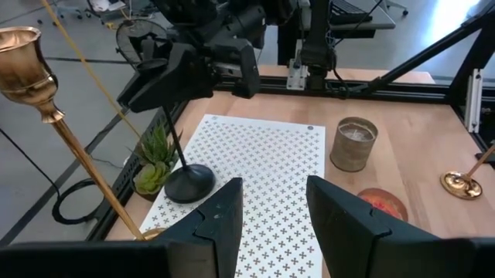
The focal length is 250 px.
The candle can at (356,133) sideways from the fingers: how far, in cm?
In the left-right direction, the candle can at (356,133) is displaced from the claw by 20.1 centimetres right.
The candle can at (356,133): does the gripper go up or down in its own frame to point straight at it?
In the tool frame, pointing straight at the candle can at (356,133) requires the gripper to move down.
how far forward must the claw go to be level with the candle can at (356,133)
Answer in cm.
For the fingertips to be even with the candle can at (356,133), the arm must advance 37.4 centimetres.
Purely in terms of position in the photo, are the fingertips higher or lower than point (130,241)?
In the photo, the fingertips appear higher than point (130,241).
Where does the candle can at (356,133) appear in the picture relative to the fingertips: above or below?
In the picture, the candle can at (356,133) is above the fingertips.
